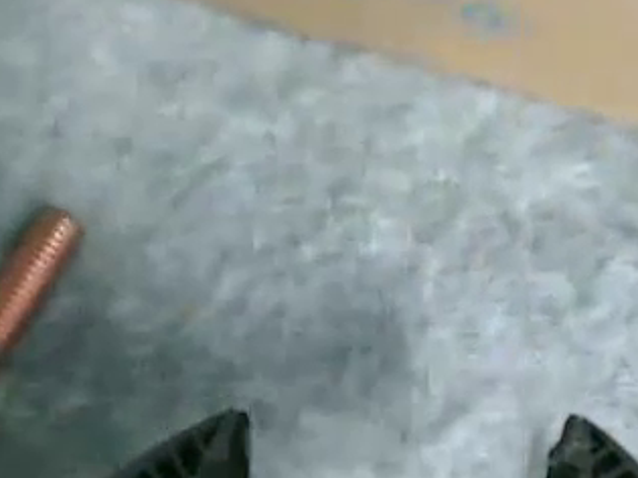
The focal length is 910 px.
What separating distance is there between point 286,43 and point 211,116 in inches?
0.84

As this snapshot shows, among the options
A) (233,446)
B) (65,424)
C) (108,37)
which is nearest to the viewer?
(233,446)

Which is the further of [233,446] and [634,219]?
[634,219]

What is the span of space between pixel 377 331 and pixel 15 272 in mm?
66

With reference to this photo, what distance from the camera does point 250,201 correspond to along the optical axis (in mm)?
173

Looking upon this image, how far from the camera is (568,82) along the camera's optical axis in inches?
6.66

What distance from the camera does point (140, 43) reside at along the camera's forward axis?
181 mm

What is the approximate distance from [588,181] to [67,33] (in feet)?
0.34

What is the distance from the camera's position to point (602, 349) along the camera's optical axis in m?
0.17

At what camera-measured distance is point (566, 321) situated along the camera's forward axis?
0.17 metres

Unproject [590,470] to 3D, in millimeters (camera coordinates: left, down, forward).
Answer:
(-33, 29, 112)

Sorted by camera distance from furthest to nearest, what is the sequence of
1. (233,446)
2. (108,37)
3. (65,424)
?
(108,37) > (65,424) > (233,446)

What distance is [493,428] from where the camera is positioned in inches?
6.34

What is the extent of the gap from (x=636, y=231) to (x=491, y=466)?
0.05 m

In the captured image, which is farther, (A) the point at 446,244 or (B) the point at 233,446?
(A) the point at 446,244

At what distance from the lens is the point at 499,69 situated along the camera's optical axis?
0.566ft

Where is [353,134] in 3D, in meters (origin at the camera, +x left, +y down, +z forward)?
(-0.007, -0.020, 0.177)

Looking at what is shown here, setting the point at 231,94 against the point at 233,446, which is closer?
the point at 233,446

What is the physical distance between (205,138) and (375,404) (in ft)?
0.20

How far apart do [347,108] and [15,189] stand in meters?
0.07

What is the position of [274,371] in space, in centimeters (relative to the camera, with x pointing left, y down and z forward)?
(0.8, 2.4, 16.3)

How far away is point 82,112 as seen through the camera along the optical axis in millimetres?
177

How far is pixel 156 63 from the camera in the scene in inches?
7.09
